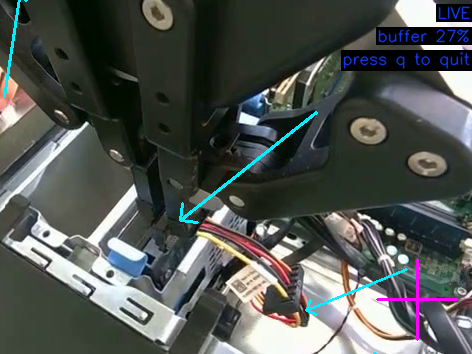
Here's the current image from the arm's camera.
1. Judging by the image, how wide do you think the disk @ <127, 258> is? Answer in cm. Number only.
1.1
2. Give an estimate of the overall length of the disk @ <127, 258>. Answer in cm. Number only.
1.7
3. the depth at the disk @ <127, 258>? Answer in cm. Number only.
15.6
